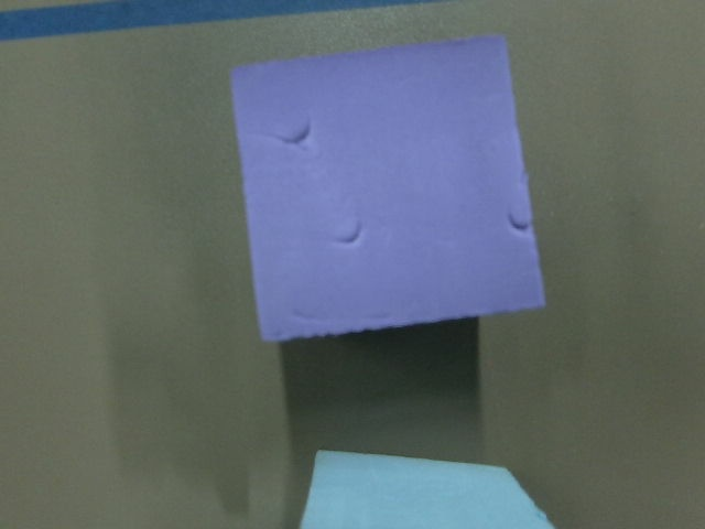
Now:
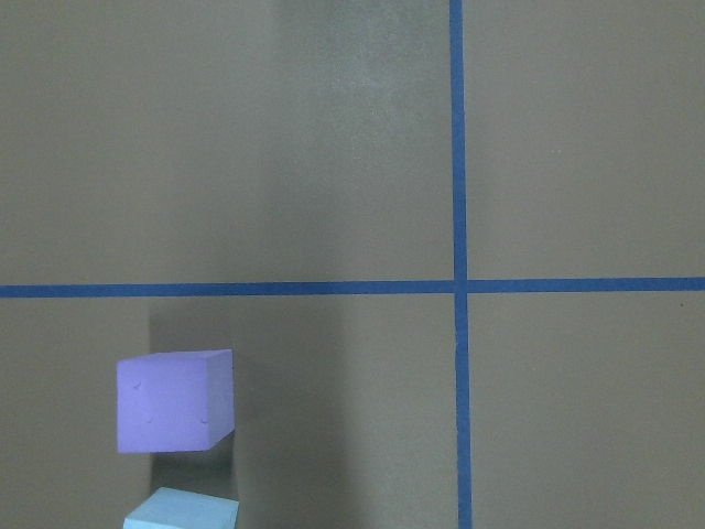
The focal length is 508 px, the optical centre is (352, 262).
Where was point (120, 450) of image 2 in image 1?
[266, 334]
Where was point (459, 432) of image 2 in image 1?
out of view
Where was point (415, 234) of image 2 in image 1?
out of view
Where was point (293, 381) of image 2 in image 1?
[605, 182]
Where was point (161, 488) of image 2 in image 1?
[322, 454]
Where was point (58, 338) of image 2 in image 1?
[40, 134]
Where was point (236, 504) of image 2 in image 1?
[506, 474]
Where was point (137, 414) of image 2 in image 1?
[306, 222]
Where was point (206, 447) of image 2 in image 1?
[534, 301]
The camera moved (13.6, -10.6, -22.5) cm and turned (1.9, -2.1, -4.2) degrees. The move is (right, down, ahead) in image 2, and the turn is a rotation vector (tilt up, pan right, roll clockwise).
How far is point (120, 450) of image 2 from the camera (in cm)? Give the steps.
In image 1: (266, 334)
Lens distortion: small
With the camera's turn undone = (266, 334) rotated by (-1.9, 2.1, 4.2) degrees = (279, 345)
Parallax in x = 279 - 120 = 159 px
Pixels from centre = 279 - 352 = -73 px
Depth = (focal length * move right - pixels from centre * move ahead) / parallax = (508 * 13.6 - (-73) * (-22.5)) / 159 = (6908.8 - 1642.5) / 159 = 5266.3 / 159 = 33.1 cm
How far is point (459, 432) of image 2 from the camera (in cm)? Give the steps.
In image 1: out of view, so can't triangulate
Depth ~ 38.1 cm
